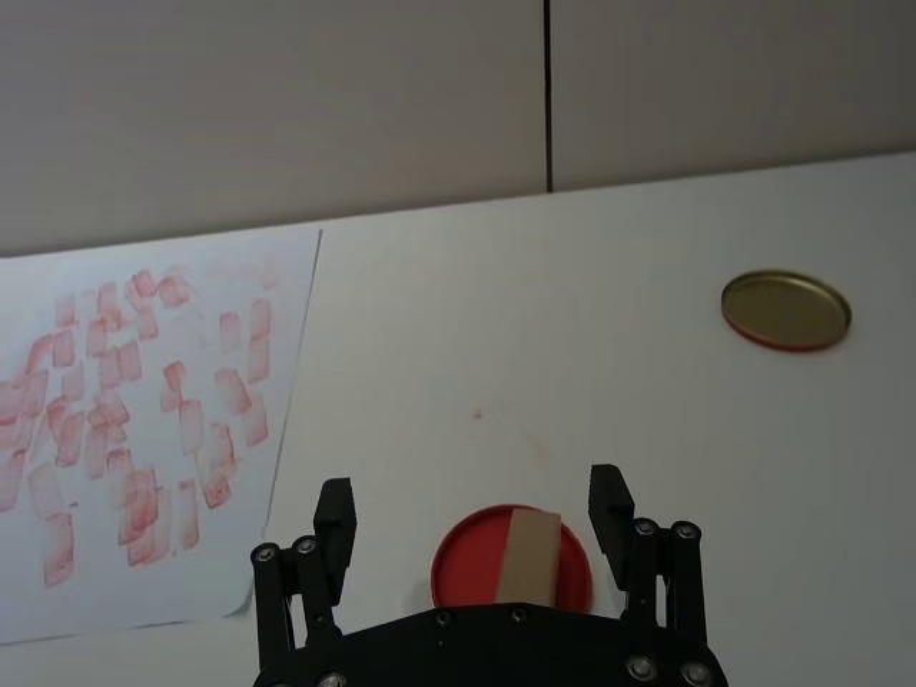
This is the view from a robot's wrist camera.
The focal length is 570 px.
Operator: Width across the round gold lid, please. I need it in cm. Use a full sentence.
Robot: To grasp the round gold lid, the gripper must open about 6.8 centimeters.
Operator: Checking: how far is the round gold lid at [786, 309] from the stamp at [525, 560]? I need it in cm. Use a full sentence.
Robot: The stamp lies at a distance from the round gold lid of about 22.1 centimeters.
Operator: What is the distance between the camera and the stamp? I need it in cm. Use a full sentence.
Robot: Looking through the camera, the stamp is about 21.2 centimeters away.
